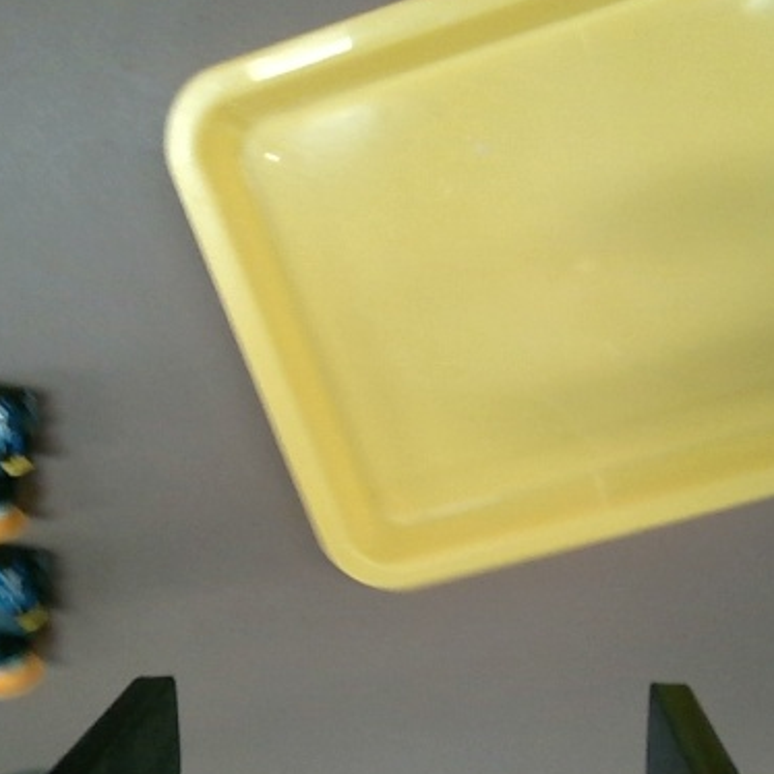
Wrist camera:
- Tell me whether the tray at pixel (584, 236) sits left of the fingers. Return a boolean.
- False
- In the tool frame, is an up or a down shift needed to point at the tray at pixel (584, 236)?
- Up.
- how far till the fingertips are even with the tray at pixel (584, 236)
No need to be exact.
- 9 inches.
